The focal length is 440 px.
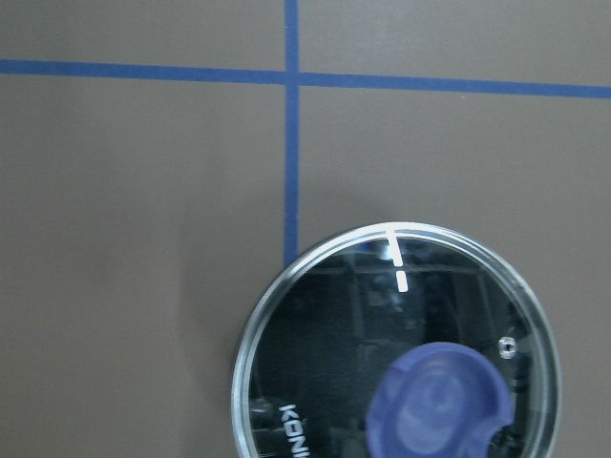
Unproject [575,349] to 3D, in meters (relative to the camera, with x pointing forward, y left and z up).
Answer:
(0.335, -0.204, -0.090)

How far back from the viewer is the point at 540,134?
0.343 meters

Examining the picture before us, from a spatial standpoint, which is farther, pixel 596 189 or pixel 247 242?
pixel 596 189

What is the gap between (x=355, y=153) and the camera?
12.82 inches

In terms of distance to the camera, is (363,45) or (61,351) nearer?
(61,351)

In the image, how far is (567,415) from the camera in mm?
331

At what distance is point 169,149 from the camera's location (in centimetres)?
31.1

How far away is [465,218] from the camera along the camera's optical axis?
13.05 inches

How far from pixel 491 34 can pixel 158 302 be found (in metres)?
0.320

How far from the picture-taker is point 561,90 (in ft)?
1.140

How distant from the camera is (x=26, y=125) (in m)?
0.301

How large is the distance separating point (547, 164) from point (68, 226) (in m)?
0.354

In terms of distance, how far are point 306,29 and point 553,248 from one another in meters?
0.249

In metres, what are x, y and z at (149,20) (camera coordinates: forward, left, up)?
(0.315, 0.111, 0.150)

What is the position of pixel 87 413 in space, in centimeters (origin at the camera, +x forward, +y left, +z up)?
(29.5, 14.6, -12.2)

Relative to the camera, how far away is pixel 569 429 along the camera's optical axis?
33.0cm

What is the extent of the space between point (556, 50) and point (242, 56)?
246 millimetres

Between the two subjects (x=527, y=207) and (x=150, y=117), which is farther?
(x=527, y=207)

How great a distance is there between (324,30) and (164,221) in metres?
0.183

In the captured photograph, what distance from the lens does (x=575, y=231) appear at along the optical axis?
34.1 centimetres
